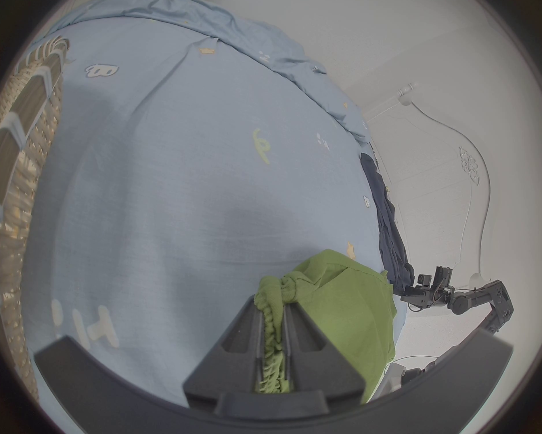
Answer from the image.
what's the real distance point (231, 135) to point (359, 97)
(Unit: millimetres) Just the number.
1575
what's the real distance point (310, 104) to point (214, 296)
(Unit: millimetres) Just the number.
480
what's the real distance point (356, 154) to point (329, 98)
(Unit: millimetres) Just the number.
233
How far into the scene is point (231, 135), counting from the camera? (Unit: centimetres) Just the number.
14.9
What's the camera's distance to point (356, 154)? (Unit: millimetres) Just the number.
510
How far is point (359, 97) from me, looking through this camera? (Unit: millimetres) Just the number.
1012
